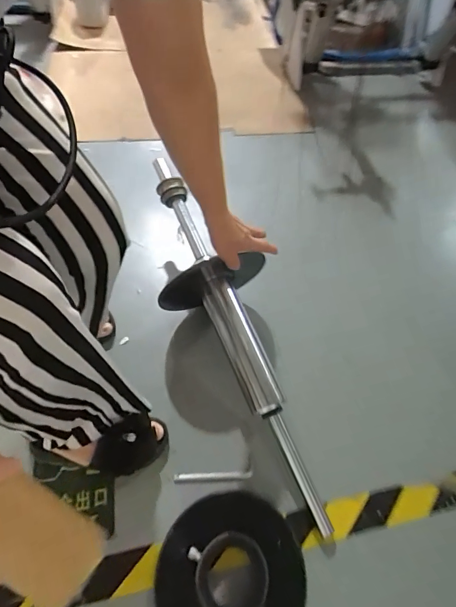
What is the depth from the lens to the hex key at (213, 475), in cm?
72.4
